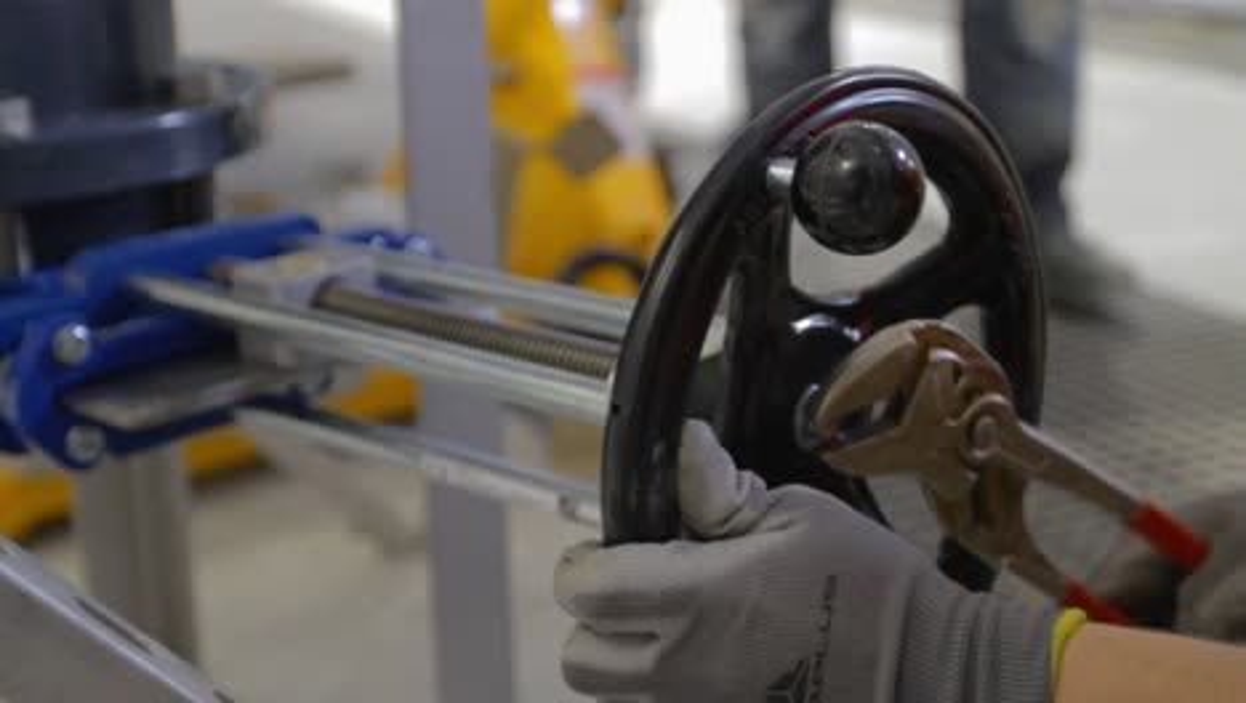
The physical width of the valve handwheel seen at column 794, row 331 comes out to 22 centimeters.
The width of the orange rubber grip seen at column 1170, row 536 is 2 centimeters.
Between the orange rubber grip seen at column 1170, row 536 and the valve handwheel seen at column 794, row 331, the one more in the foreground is the valve handwheel.
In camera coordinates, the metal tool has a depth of 114 centimeters.
